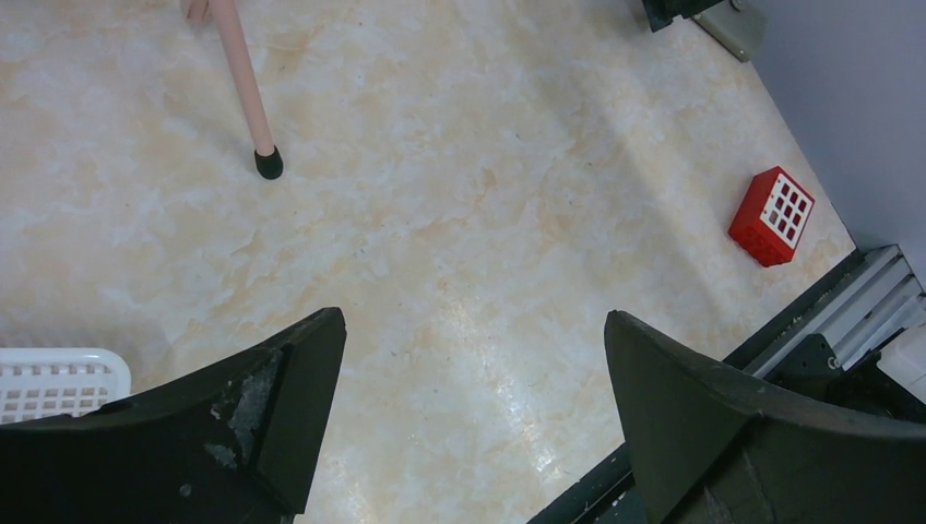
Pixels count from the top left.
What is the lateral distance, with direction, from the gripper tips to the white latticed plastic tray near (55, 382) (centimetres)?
Left 27.0 centimetres
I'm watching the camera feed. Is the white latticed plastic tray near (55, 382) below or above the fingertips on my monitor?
Below
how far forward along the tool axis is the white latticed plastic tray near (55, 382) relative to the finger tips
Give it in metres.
0.054 metres
